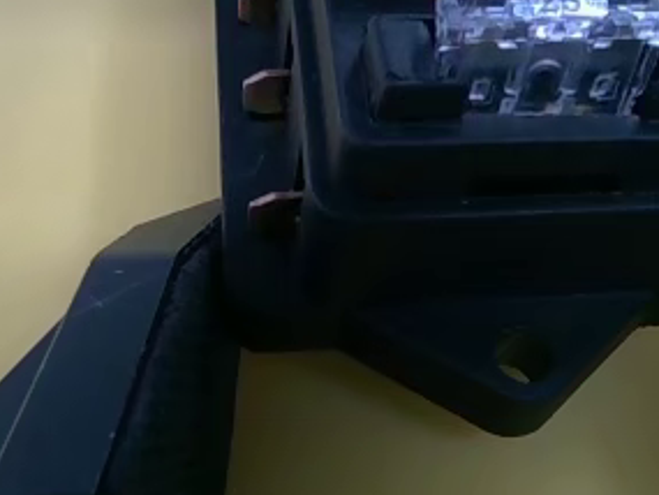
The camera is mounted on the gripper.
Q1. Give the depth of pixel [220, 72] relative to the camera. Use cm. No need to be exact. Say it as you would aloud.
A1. Ten centimetres.

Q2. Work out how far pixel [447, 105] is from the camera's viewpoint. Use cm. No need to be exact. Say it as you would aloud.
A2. Seven centimetres.

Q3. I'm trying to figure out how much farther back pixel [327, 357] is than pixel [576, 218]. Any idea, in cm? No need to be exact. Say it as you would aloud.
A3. Two centimetres.

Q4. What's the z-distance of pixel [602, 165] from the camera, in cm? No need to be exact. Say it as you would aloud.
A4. Seven centimetres.

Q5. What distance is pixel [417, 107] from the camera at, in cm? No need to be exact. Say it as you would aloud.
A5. Seven centimetres.

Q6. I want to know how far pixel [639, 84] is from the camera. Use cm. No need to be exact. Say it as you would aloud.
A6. Seven centimetres.

